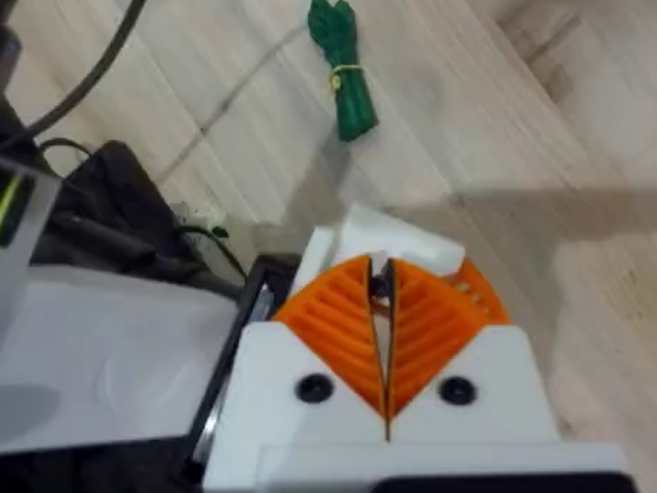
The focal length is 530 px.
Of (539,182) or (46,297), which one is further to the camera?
(539,182)

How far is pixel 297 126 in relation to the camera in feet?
1.343

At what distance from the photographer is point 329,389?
14.0cm

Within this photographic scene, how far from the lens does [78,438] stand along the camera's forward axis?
7.19 inches

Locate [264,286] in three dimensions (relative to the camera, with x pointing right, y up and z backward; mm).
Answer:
(-25, -16, -216)

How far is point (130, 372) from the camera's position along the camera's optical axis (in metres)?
0.191

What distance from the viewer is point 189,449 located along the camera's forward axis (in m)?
0.220

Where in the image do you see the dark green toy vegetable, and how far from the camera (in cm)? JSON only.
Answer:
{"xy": [342, 69], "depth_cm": 37.8}

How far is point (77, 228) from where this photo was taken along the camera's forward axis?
25.3cm

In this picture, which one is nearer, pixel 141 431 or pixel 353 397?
pixel 353 397

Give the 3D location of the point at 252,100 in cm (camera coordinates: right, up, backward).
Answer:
(-5.8, 11.5, -41.8)

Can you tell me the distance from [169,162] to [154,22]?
11.3cm

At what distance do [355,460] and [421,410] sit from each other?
0.081ft

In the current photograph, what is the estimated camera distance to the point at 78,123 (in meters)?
0.462

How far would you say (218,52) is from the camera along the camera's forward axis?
1.389 ft

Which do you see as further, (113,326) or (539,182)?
(539,182)

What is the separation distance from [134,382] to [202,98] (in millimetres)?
291

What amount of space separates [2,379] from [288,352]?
84mm
